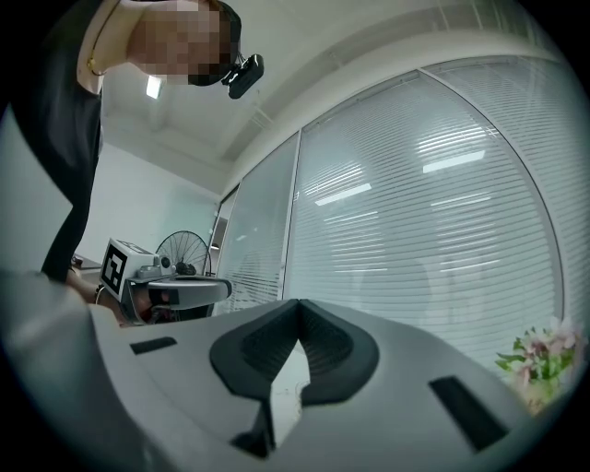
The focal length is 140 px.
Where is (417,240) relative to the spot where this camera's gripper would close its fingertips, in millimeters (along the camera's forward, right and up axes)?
(256, 390, 29)

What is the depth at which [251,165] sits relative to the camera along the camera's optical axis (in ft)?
5.29

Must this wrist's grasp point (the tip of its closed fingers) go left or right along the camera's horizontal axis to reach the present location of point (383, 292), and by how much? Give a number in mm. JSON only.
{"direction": "right", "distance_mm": 290}

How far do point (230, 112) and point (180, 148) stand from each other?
1.17 meters

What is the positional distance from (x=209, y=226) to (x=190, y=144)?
5.652 feet

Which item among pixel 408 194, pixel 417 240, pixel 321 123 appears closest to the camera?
pixel 417 240

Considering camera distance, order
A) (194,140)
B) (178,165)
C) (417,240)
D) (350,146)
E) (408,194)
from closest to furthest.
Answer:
(417,240)
(408,194)
(350,146)
(178,165)
(194,140)

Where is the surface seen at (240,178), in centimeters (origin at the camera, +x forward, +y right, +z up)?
(175.9, -77.5, 74.4)

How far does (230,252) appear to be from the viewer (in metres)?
1.19

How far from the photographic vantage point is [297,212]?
773mm

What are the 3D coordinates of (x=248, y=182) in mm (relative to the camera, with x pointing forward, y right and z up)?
(1441, -532, 548)

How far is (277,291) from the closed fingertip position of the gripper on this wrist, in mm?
623

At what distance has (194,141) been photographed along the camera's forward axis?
2.06 metres

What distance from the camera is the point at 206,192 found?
2091 millimetres

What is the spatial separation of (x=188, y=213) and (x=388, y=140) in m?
2.47

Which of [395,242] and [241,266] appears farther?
[241,266]

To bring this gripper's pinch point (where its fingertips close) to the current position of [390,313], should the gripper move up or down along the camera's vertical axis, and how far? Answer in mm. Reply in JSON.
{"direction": "down", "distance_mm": 202}

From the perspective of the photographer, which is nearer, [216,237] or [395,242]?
[395,242]

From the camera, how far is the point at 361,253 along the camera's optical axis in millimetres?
481

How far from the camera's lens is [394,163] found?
0.48 m

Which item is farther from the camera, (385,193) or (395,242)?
(385,193)

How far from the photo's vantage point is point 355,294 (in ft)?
1.47

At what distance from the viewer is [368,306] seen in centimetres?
40.7

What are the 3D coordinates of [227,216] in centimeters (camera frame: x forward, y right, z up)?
(218.9, -116.7, 27.7)

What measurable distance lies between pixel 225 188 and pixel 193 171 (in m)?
0.69

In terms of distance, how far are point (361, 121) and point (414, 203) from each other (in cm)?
62.7

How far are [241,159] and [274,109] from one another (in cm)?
98.4
